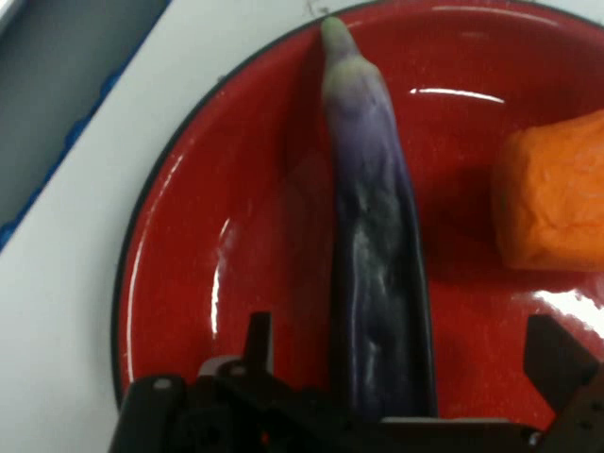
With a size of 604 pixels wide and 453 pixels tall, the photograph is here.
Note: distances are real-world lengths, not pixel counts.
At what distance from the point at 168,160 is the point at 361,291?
8.6cm

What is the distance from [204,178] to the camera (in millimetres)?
223

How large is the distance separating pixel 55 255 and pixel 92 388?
0.184 feet

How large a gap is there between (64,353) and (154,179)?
79 mm

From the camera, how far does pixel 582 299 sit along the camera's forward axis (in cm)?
23.0

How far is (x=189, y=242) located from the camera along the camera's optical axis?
0.220 metres

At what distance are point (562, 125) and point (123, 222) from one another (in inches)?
6.80

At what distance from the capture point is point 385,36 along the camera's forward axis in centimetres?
23.6

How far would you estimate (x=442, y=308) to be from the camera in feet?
0.754

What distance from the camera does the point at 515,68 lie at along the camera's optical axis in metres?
0.241

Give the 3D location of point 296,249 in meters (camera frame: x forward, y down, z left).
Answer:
(0.233, 0.010, 0.002)

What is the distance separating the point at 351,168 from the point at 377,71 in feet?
0.131

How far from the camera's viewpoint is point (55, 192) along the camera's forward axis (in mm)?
241

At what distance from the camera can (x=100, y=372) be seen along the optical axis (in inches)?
8.87

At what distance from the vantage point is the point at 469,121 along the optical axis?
0.246 meters

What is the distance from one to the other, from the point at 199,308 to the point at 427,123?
0.123 m

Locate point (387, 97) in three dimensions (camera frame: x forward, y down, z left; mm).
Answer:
(216, -49, -32)

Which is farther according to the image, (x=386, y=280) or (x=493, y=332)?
(x=493, y=332)

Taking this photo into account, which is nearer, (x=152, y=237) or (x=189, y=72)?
(x=152, y=237)

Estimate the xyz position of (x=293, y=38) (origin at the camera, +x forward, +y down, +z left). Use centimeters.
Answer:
(23.0, -7.6, 0.3)

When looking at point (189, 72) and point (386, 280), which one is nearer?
point (386, 280)
